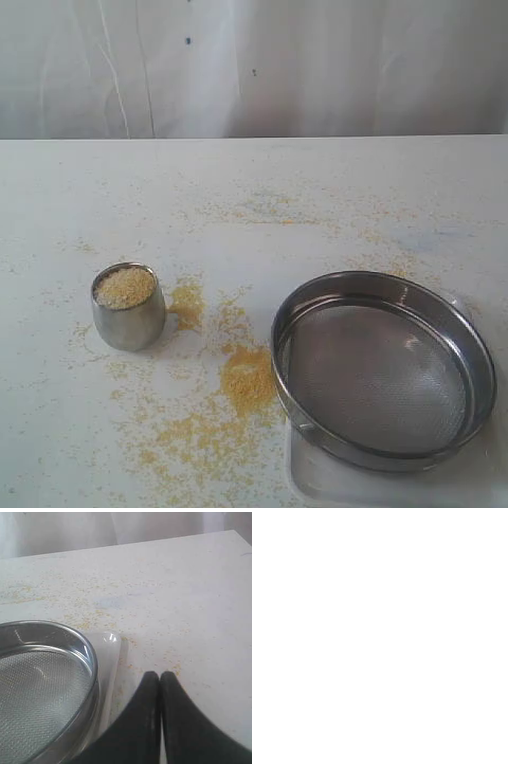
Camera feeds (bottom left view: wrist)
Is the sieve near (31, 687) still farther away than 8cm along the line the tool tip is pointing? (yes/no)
Yes
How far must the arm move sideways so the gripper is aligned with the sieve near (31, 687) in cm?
left 14.4
